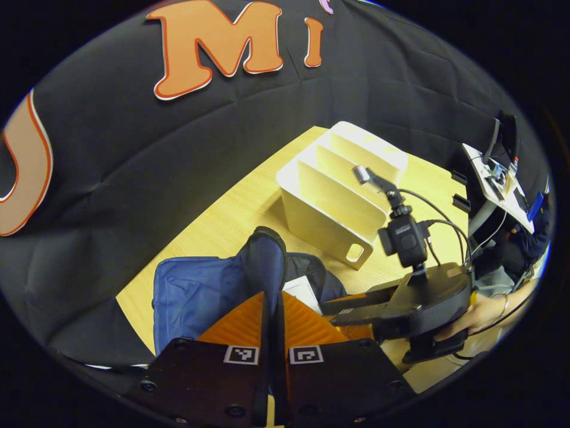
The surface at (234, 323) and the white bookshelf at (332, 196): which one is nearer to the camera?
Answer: the surface at (234, 323)
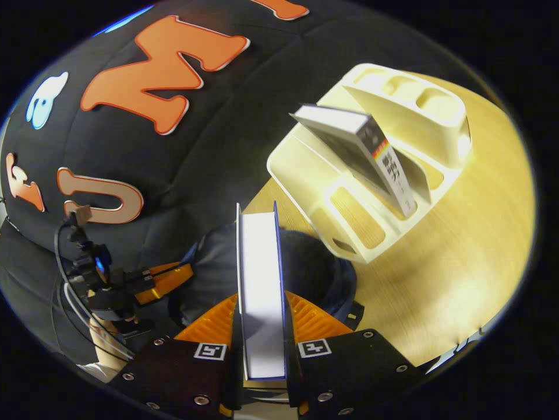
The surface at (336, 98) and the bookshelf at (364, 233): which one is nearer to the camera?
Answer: the surface at (336, 98)
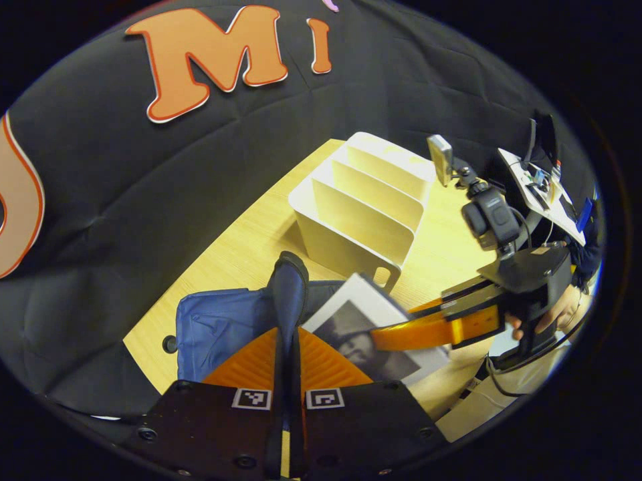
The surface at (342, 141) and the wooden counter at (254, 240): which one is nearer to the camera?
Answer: the wooden counter at (254, 240)
